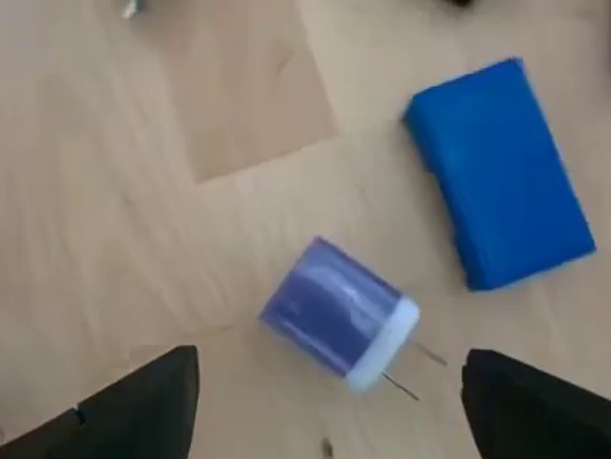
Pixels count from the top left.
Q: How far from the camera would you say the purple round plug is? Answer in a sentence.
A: Relative to the camera, the purple round plug sits at a depth of 0.121 m.
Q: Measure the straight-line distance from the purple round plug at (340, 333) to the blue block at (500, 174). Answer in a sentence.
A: From the purple round plug to the blue block it is 0.068 m.
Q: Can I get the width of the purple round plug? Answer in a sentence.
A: The span of the purple round plug from edge to edge is 0.033 m.
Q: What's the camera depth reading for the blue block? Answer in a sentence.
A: Looking through the camera, the blue block is about 0.141 m away.
